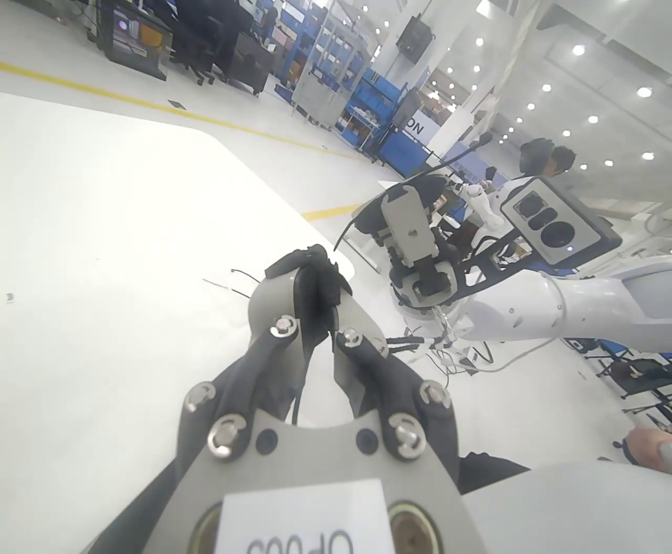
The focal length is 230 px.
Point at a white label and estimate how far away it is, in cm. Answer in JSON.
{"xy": [339, 518], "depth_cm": 4.4}
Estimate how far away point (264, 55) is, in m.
3.479
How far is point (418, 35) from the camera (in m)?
4.528
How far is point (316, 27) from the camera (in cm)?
413.0
